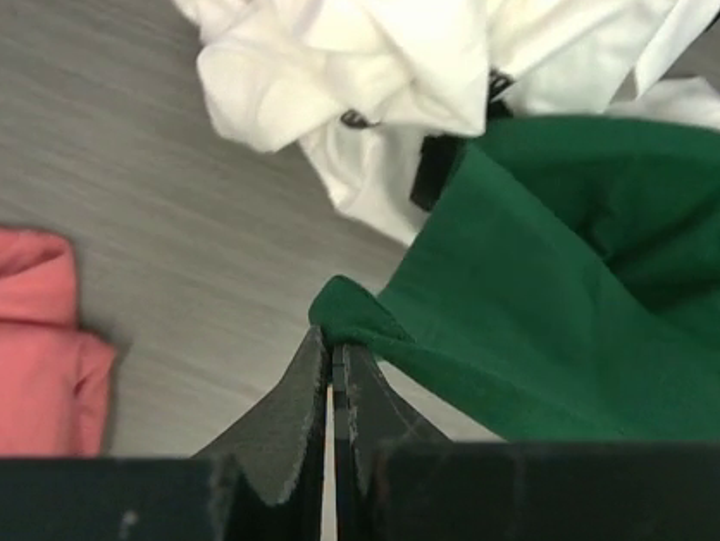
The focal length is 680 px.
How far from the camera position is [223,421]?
14.78 inches

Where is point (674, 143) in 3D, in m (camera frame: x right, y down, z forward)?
(0.155, -0.063, 0.334)

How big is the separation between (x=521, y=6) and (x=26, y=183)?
0.859 ft

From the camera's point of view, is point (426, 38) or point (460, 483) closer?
point (460, 483)

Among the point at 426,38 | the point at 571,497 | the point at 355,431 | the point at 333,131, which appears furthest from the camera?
the point at 333,131

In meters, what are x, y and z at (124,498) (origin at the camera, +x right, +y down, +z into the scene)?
(-0.011, 0.011, 0.033)

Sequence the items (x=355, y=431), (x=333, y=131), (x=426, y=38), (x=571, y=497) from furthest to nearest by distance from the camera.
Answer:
(x=333, y=131) > (x=426, y=38) > (x=355, y=431) > (x=571, y=497)

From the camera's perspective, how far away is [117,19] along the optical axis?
0.348 meters

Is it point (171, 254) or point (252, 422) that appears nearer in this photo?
point (252, 422)

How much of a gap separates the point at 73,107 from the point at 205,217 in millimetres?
90

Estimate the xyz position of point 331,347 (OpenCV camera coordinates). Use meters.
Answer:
(-0.006, 0.016, 0.140)

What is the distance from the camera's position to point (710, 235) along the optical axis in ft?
1.151

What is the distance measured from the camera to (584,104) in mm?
305

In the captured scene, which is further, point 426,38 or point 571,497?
point 426,38

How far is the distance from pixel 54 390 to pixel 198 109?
16.2 cm

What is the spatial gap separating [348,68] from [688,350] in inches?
8.78

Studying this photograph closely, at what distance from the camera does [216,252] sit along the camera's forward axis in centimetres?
36.5

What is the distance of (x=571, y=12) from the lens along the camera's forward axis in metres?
0.276

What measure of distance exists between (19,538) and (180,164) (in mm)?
344

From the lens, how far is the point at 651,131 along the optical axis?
0.331 m

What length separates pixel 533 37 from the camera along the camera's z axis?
0.937 feet

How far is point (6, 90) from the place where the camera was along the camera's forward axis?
13.66 inches

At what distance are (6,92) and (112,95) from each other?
55 mm
